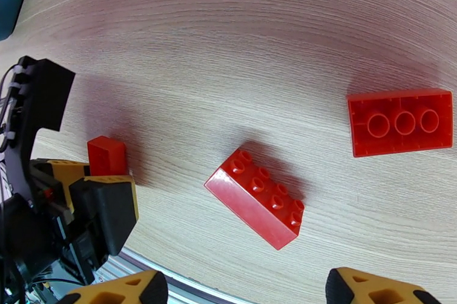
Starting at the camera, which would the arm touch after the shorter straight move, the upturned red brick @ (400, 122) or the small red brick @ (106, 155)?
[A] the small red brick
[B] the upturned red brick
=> [B]
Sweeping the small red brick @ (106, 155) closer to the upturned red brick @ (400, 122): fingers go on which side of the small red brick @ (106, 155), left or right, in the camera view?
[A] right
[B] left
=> [B]
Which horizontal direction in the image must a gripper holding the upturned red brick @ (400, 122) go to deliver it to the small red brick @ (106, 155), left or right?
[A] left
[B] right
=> [A]
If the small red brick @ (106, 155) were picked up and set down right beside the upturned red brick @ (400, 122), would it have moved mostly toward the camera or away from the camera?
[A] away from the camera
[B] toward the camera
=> [B]
